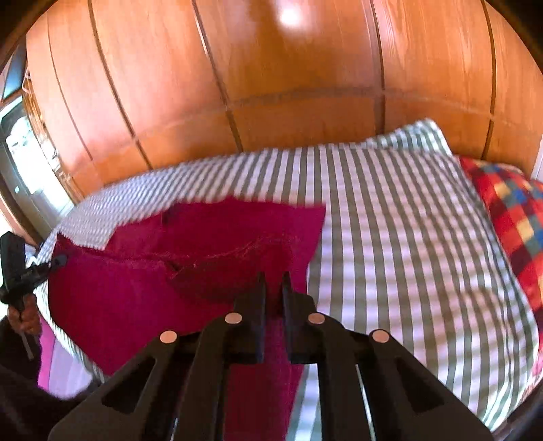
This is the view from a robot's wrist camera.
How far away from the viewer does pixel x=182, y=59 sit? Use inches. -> ~15.6 in.
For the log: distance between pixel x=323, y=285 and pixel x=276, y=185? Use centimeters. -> ~21.9 cm.
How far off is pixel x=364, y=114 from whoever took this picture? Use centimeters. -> ~43.8 cm.
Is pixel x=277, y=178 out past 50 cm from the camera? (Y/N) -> N.
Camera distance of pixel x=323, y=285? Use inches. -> ~8.8 in.
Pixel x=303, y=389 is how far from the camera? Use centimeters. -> ~14.5 cm.
